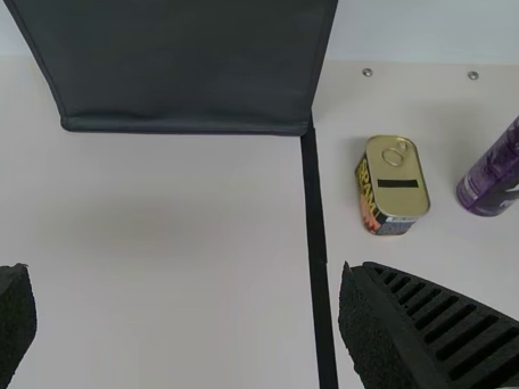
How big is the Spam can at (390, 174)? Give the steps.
True span ≈ 10.9 cm
Endpoints: (385, 136), (399, 233)
Span in pixels = √((399 - 385)² + (233 - 136)²) = 98 px
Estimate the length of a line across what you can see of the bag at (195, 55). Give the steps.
True span ≈ 29.3 cm
Endpoints: (34, 55), (323, 55)
Span in pixels = 323 - 34 = 289 px
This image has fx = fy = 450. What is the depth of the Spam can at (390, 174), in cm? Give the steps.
Distance from the camera = focal length · true span / span in pixels = 450 · 10.9 / 98 = 50.1 cm
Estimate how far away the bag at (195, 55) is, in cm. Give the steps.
Distance from the camera = focal length · true span / span in pixels = 450 · 29.3 / 289 = 45.6 cm
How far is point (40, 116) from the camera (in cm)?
55.6
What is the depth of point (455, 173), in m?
0.527
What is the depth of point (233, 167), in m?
0.526
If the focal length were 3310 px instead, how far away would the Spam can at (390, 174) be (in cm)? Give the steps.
Distance from the camera = focal length · true span / span in pixels = 3310 · 10.9 / 98 = 368.2 cm
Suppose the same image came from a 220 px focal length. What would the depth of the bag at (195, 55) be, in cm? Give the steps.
Distance from the camera = focal length · true span / span in pixels = 220 · 29.3 / 289 = 22.3 cm
